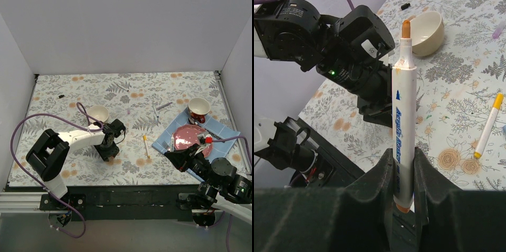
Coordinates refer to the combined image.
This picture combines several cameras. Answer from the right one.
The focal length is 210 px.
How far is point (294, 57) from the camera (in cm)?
27.7
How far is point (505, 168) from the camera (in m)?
0.31
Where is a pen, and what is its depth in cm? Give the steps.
Location: (400, 103)
Endpoints: (392, 116), (415, 116)
Apparent size = 415 - 392 = 23 px
Actual size ≈ 1.2 cm
Distance from the camera = focal length × actual size / apparent size = 210 × 1.2 / 23 = 11.0 cm
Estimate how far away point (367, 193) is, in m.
0.07
